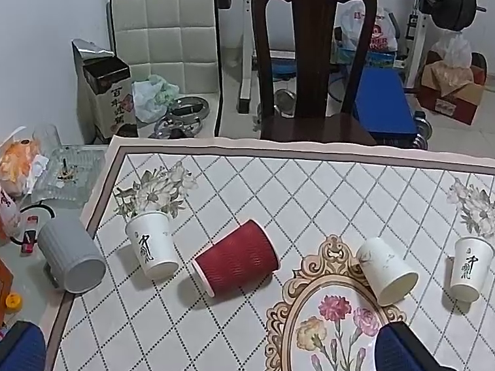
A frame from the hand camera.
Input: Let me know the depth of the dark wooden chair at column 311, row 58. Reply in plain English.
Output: Estimated at 122.7cm.
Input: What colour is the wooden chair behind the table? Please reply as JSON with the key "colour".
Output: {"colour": "dark brown"}
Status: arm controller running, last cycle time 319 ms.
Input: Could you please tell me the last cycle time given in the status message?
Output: The last cycle time was 319 ms.
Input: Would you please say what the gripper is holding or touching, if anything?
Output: The gripper doesn't appear to be holding or touching any object.
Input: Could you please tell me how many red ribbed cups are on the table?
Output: There is one red ribbed cup on the table.
